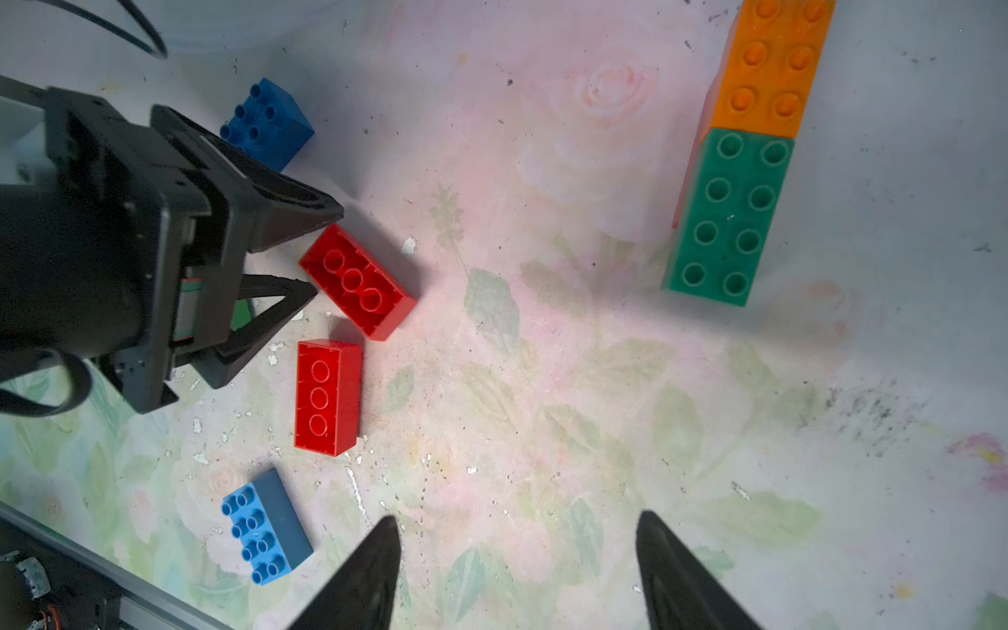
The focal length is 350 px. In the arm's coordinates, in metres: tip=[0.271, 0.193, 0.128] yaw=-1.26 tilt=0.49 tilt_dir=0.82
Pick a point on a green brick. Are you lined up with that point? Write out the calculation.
Green brick: at (732, 219)
Spot straight below the gripper: (561, 412)
Offset right in the picture ≈ 0.074 m
Offset up in the picture ≈ 0.091 m
Picture right, in the arm's axes = (cos(yaw), sin(yaw)) = (cos(-1.26), sin(-1.26)) = (0.306, -0.952)
Picture up, in the arm's axes = (-sin(yaw), cos(yaw)) = (0.952, 0.306)
Move = offset right * picture right + offset up * picture up = 0.074 * (0.306, -0.952) + 0.091 * (0.952, 0.306) = (0.109, -0.043) m
New position = tip + move = (0.271, 0.193) + (0.109, -0.043) = (0.380, 0.150) m
Length of the move = sqrt(0.109^2 + (-0.043)^2) = 0.117 m
Lined up (within 0.02 m)? 0.117 >= 0.02, so no
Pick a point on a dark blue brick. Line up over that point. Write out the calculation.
Dark blue brick: at (268, 123)
Spot straight below the gripper: (561, 412)
Offset right in the picture ≈ -0.180 m
Offset up in the picture ≈ 0.164 m
Picture right, in the arm's axes = (cos(yaw), sin(yaw)) = (cos(-1.26), sin(-1.26)) = (0.306, -0.952)
Picture up, in the arm's axes = (-sin(yaw), cos(yaw)) = (0.952, 0.306)
Move = offset right * picture right + offset up * picture up = -0.180 * (0.306, -0.952) + 0.164 * (0.952, 0.306) = (0.101, 0.222) m
New position = tip + move = (0.271, 0.193) + (0.101, 0.222) = (0.372, 0.415) m
Length of the move = sqrt(0.101^2 + 0.222^2) = 0.244 m
Lined up before moving (within 0.02 m)? 0.244 >= 0.02, so no
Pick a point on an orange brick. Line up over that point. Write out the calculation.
Orange brick: at (776, 65)
Spot straight below the gripper: (561, 412)
Offset right in the picture ≈ 0.088 m
Offset up in the picture ≈ 0.145 m
Picture right, in the arm's axes = (cos(yaw), sin(yaw)) = (cos(-1.26), sin(-1.26)) = (0.306, -0.952)
Picture up, in the arm's axes = (-sin(yaw), cos(yaw)) = (0.952, 0.306)
Move = offset right * picture right + offset up * picture up = 0.088 * (0.306, -0.952) + 0.145 * (0.952, 0.306) = (0.165, -0.039) m
New position = tip + move = (0.271, 0.193) + (0.165, -0.039) = (0.436, 0.154) m
Length of the move = sqrt(0.165^2 + (-0.039)^2) = 0.170 m
Lined up before moving (within 0.02 m)? 0.170 >= 0.02, so no
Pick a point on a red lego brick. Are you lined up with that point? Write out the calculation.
Red lego brick: at (356, 281)
Spot straight below the gripper: (561, 412)
Offset right in the picture ≈ -0.116 m
Offset up in the picture ≈ 0.071 m
Picture right, in the arm's axes = (cos(yaw), sin(yaw)) = (cos(-1.26), sin(-1.26)) = (0.306, -0.952)
Picture up, in the arm's axes = (-sin(yaw), cos(yaw)) = (0.952, 0.306)
Move = offset right * picture right + offset up * picture up = -0.116 * (0.306, -0.952) + 0.071 * (0.952, 0.306) = (0.032, 0.132) m
New position = tip + move = (0.271, 0.193) + (0.032, 0.132) = (0.303, 0.325) m
Length of the move = sqrt(0.032^2 + 0.132^2) = 0.136 m
Lined up (within 0.02 m)? 0.136 >= 0.02, so no
